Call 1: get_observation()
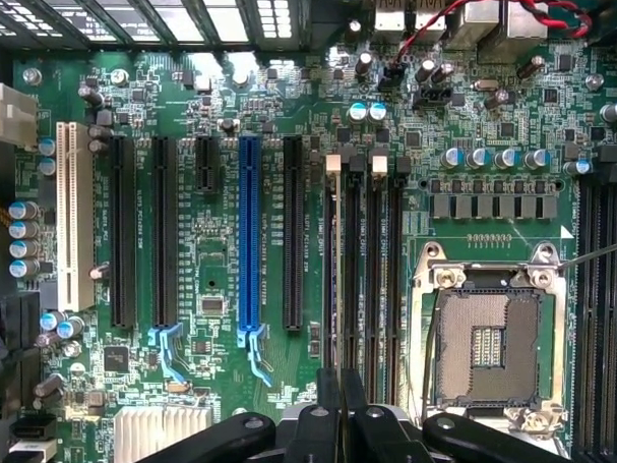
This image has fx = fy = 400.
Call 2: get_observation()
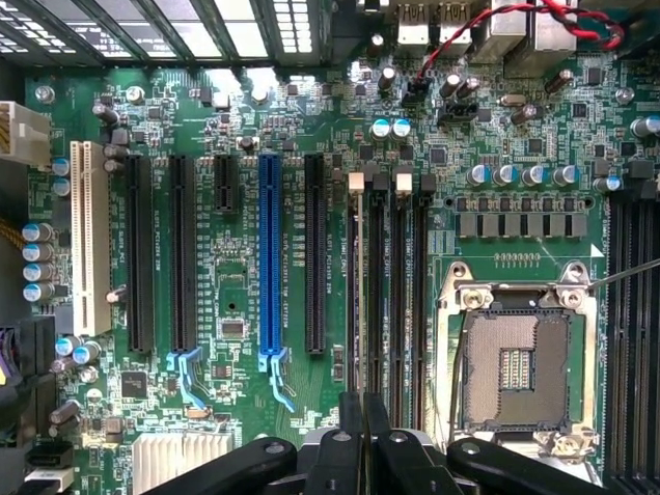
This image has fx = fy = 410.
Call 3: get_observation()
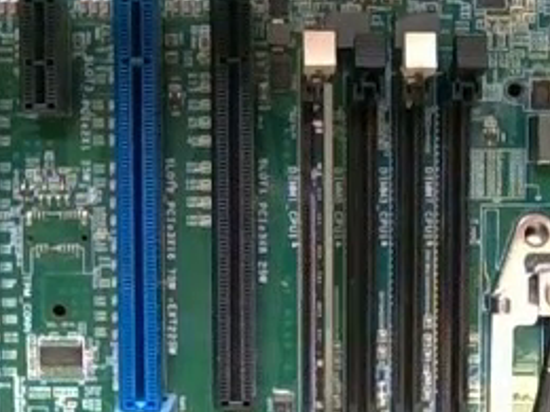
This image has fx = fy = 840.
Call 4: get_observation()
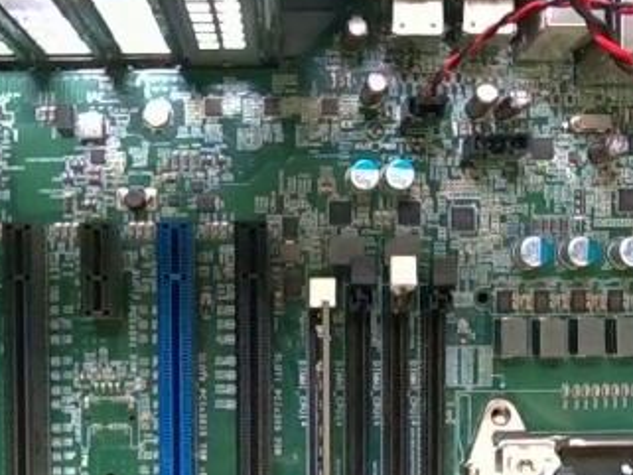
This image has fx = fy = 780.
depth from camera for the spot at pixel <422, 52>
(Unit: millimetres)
219 mm
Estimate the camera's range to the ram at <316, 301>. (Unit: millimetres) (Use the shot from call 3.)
188 mm
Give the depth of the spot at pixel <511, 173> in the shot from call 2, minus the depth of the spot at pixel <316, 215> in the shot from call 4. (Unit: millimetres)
-30 mm
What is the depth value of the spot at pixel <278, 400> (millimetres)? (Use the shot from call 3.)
190 mm
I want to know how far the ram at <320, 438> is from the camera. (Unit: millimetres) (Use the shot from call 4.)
207 mm
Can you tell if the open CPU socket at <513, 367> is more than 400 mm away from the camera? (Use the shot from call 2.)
no
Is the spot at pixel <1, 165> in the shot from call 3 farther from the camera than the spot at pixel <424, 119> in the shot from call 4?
no
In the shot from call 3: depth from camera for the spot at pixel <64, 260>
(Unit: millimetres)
187 mm
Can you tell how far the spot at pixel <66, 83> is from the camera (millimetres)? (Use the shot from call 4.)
215 mm
